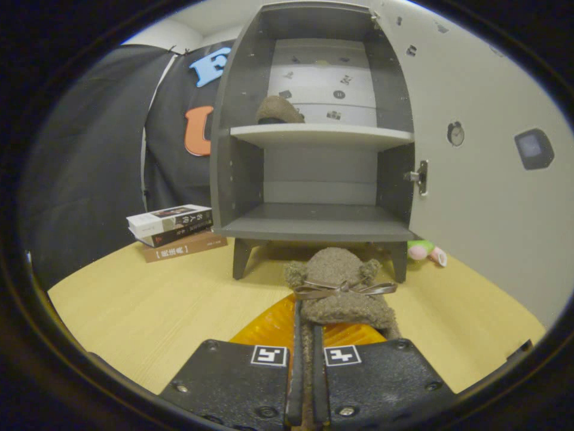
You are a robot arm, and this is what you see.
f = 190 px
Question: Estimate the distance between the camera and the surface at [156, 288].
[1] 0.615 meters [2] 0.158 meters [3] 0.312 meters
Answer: 3

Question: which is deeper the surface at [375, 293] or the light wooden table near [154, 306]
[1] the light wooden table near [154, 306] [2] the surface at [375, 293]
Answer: 1

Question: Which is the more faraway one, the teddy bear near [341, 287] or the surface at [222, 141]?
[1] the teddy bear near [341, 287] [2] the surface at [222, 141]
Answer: 2

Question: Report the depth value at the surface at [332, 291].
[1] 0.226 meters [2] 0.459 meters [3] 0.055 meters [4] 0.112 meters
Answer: 4

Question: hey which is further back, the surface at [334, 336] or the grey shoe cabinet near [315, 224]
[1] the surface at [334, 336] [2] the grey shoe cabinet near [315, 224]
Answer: 2

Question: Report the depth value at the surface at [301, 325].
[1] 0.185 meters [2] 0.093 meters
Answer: 2

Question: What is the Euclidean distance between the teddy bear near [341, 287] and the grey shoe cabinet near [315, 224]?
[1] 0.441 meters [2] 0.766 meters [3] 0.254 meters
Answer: 3

